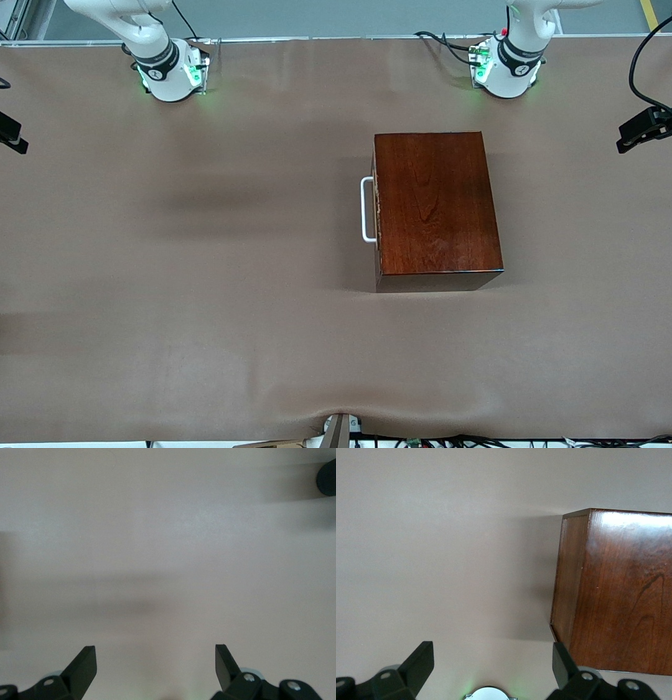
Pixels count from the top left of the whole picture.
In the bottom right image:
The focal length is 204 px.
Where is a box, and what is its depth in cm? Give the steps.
Pixel: (619, 590)
Edge pixels: (609, 669), (620, 510)
Size in the image = √((620 − 609)² + (669 − 510)²) = 159 px
Real size ≈ 34.0 cm
Depth = focal length × real size / size in the image = 204 × 34.0 / 159 = 43.6 cm
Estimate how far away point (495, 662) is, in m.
0.695
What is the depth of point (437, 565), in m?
0.624
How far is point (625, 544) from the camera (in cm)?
38.8
